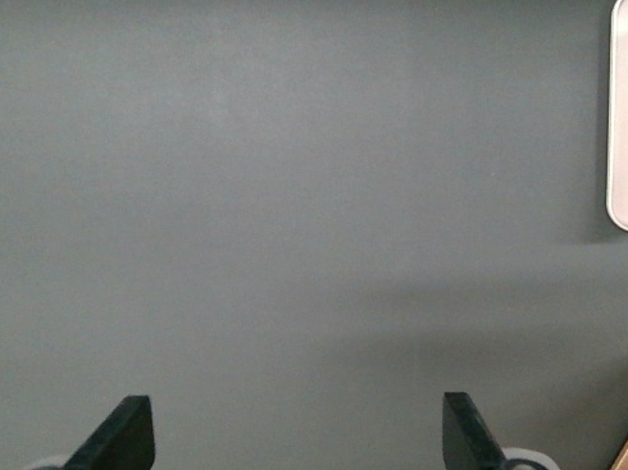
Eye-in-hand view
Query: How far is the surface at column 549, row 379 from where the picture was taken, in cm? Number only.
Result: 58.0
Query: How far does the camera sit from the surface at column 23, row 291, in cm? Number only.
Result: 59.2
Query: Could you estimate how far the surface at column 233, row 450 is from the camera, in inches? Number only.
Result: 24.1
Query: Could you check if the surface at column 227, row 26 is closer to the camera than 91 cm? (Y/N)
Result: Y
